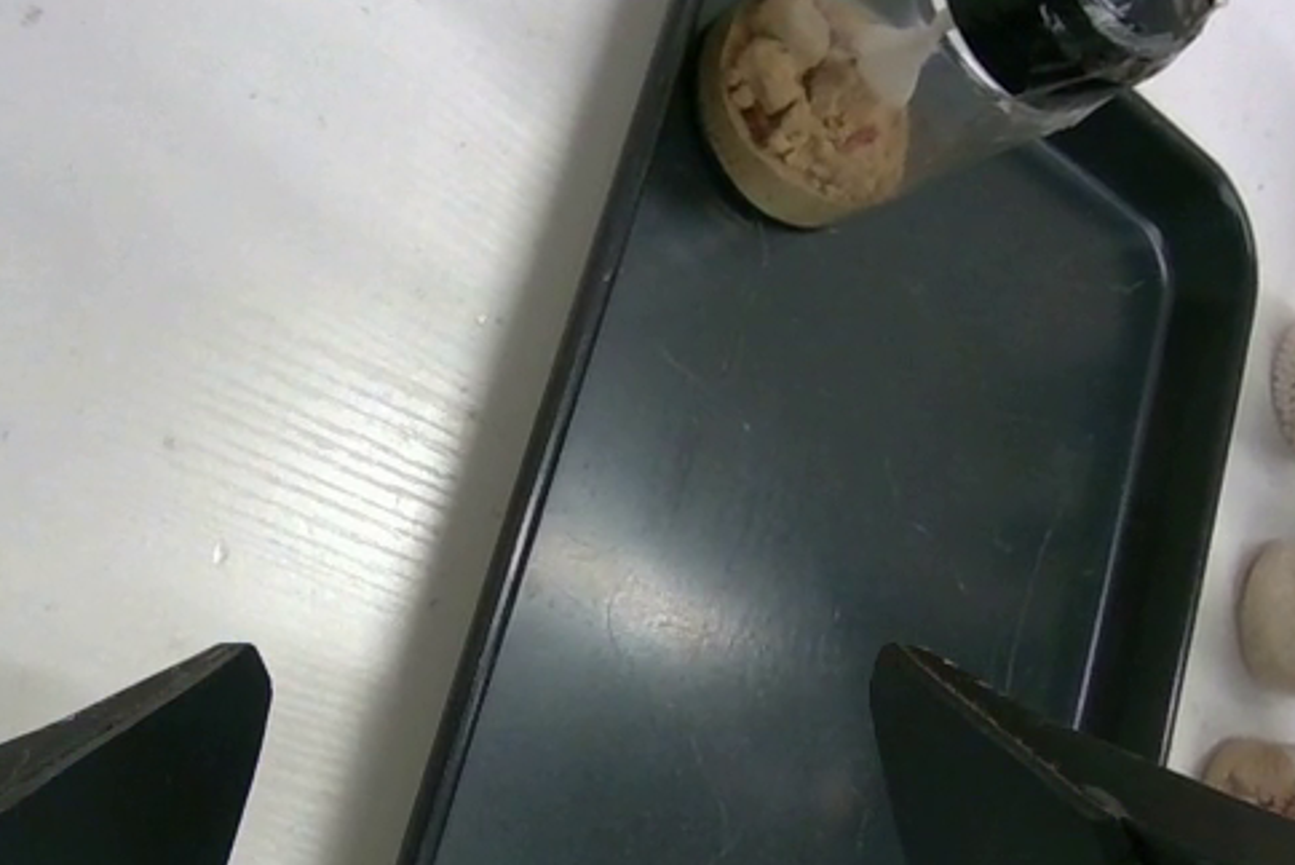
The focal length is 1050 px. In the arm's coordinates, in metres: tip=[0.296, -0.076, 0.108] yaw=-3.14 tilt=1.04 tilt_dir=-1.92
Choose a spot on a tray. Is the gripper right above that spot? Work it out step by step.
Tray: pixel (935, 419)
Where the gripper would land: (362, 651)
Gap right in the picture ≈ 0.175 m
Gap up in the picture ≈ 0.068 m
Picture right, in the arm's axes = (cos(yaw), sin(yaw)) = (cos(-3.14), sin(-3.14)) = (-1.000, -0.002)
Picture up, in the arm's axes = (-sin(yaw), cos(yaw)) = (0.002, -1.000)
Move = gap right * picture right + gap up * picture up = 0.175 * (-1.000, -0.002) + 0.068 * (0.002, -1.000) = (-0.175, -0.068) m
Goal = tip + move = (0.296, -0.076) + (-0.175, -0.068) = (0.121, -0.144) m
Length of the move = sqrt((-0.175)^2 + (-0.068)^2) = 0.188 m
Lined up (within 0.02 m)? 0.188 >= 0.02, so no
